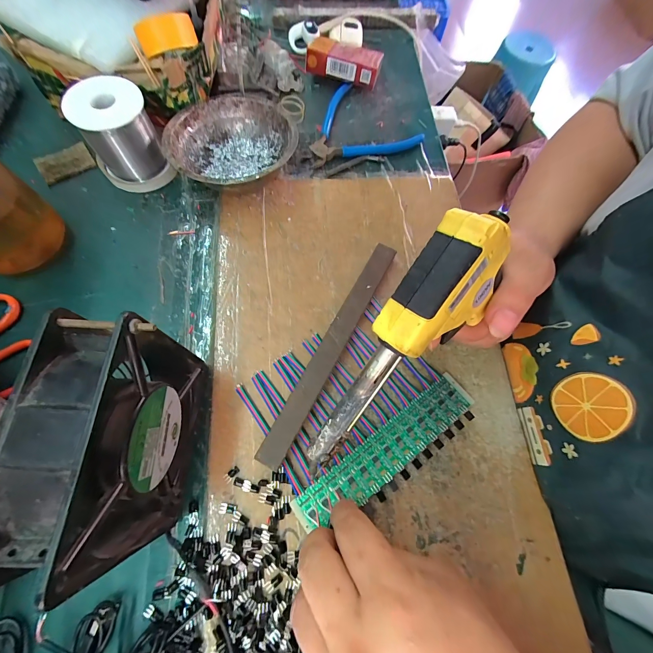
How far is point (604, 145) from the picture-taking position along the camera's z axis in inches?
10.72

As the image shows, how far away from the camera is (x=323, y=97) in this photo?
0.391m

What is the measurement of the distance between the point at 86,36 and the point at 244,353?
33.5 cm

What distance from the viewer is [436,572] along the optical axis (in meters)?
0.154

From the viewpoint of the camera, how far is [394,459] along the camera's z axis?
0.230m

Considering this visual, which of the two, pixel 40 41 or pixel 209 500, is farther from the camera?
pixel 40 41

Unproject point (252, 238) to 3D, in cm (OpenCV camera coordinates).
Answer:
(-7.4, -8.8, 29.8)

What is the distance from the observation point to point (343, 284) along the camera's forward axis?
0.287 meters

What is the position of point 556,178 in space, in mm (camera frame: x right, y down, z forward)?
(223, -143, 288)

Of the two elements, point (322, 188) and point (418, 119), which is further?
point (418, 119)

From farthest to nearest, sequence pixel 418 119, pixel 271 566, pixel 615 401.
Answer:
pixel 418 119, pixel 271 566, pixel 615 401

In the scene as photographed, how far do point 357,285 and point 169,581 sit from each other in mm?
260

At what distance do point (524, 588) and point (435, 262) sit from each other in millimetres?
245

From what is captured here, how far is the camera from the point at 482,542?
0.729ft

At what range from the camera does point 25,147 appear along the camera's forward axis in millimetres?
323

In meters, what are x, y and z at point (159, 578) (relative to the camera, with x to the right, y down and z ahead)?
(-0.115, 0.174, 0.205)

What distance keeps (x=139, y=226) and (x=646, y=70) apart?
1.535 feet

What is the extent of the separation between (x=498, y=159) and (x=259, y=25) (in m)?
0.665

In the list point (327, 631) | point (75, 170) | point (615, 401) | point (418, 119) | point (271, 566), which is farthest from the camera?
point (418, 119)

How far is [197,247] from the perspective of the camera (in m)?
0.295

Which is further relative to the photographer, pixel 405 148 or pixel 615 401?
pixel 405 148

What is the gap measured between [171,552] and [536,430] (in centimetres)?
28.5

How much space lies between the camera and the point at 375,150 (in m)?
0.347
